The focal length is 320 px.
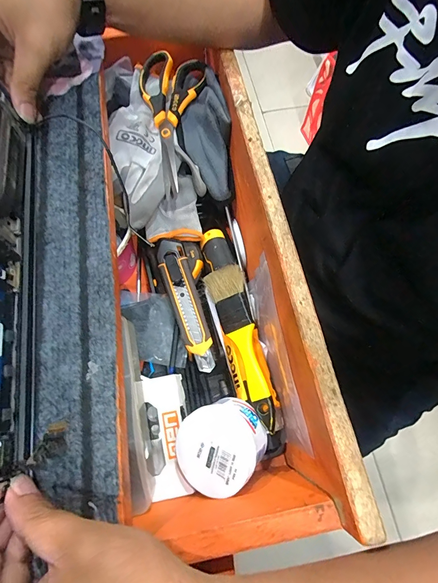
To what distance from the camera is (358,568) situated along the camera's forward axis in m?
0.191

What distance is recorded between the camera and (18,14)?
26.0 centimetres

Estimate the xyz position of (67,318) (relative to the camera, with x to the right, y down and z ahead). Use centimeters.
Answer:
(-11.8, 2.1, 24.7)

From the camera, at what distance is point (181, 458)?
306 millimetres

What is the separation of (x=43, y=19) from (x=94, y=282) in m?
0.233

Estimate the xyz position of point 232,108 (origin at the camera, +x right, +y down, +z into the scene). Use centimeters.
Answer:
(1.5, -21.2, 36.4)

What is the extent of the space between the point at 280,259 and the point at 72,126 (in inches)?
9.85

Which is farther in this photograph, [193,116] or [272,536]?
[193,116]

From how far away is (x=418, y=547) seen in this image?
0.206 m

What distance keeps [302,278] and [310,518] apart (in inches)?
6.98

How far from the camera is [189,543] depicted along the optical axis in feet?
0.705

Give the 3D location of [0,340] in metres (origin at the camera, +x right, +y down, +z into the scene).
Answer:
(-0.142, 0.032, 0.204)

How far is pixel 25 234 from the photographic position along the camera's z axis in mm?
257

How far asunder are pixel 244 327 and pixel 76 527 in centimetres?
22.4

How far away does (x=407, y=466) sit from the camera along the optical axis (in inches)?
35.47

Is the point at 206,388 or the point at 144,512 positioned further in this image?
the point at 206,388

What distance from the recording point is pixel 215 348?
1.265 ft

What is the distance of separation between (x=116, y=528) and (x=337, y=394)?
16.5 cm

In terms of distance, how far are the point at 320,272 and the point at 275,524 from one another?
22.2 centimetres

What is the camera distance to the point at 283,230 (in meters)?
0.285

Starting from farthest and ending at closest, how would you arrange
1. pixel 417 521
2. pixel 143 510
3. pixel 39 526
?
pixel 417 521 → pixel 143 510 → pixel 39 526

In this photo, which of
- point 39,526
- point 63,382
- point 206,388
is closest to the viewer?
point 39,526

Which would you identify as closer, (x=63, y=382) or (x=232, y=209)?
(x=63, y=382)
